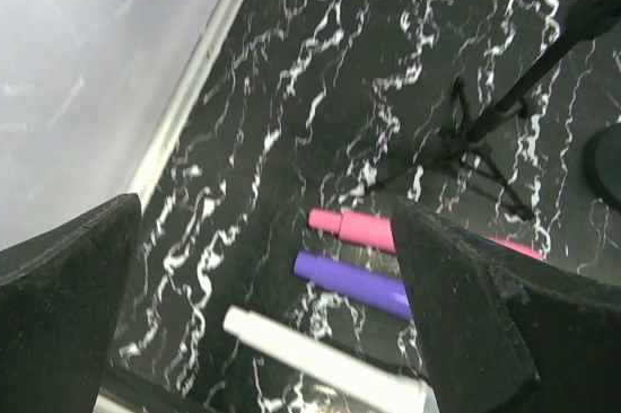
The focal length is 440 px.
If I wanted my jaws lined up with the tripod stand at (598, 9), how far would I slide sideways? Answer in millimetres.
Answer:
170 millimetres to the right or so.
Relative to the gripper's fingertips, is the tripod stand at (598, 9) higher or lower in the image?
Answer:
The tripod stand at (598, 9) is higher in the image.
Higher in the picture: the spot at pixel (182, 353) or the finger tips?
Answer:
In the picture, the finger tips appear higher than the spot at pixel (182, 353).
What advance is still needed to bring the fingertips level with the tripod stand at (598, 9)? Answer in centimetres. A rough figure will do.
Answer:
Looks like 12 centimetres.
